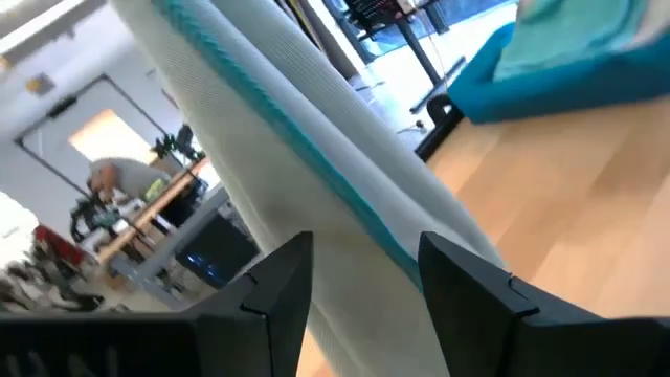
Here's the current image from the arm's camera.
How much farther from the camera is the spot at pixel (228, 243) than the spot at pixel (298, 49)? Use a full sentence.

Along the depth axis, the spot at pixel (228, 243) lies beyond the spot at pixel (298, 49) by 8.6 feet.

Tell me: the spot at pixel (307, 196) or the spot at pixel (112, 134), which is nearer the camera? Use a full sentence.

In the depth comparison of the spot at pixel (307, 196) and the spot at pixel (112, 134), the closer one is the spot at pixel (307, 196).

how far is the spot at pixel (307, 196) from the spot at pixel (31, 86) in real life
Use a full sentence.

A straight line from the spot at pixel (31, 86) to the spot at pixel (307, 196) would be 13.4 feet long.

